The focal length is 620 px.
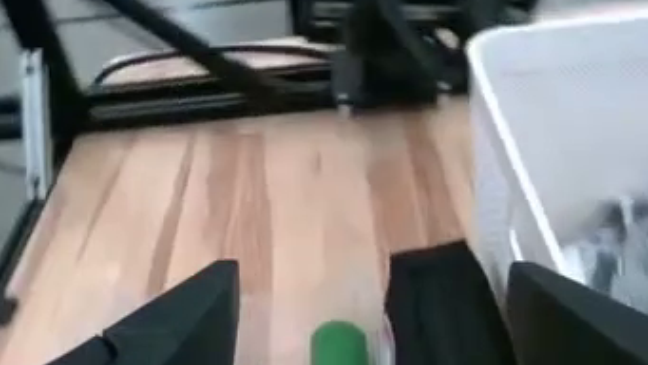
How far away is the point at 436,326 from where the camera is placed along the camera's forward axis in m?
0.290

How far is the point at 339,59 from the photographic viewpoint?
28.53 inches

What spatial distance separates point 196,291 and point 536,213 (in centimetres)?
17.3

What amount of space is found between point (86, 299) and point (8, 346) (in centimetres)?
6.7

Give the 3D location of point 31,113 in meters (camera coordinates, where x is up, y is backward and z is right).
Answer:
(0.072, -0.631, -0.303)

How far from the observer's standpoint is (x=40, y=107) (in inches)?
24.98

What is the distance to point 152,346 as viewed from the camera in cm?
7.2

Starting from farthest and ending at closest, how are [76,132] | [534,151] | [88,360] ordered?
1. [76,132]
2. [534,151]
3. [88,360]

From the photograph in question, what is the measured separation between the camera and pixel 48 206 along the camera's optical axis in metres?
0.616

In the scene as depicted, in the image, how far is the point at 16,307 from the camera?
1.677 feet

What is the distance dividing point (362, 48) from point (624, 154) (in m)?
0.199

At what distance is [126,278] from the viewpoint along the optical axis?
52.9cm

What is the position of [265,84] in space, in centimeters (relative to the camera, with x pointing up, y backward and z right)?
(11.0, -69.2, -6.7)

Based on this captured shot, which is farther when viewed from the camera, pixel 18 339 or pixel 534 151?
pixel 18 339

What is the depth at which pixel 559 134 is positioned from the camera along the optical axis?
0.377 meters

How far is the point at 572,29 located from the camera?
13.28 inches

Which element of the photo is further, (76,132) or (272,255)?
(76,132)

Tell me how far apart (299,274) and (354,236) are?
6.2cm

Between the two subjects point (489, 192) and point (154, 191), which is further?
point (154, 191)

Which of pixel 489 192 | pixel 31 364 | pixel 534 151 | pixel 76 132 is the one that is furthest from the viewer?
pixel 76 132

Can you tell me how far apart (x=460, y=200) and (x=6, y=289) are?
1.344 feet

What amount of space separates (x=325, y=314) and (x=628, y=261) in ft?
0.718

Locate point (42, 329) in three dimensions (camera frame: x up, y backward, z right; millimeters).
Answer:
(-119, -492, -227)
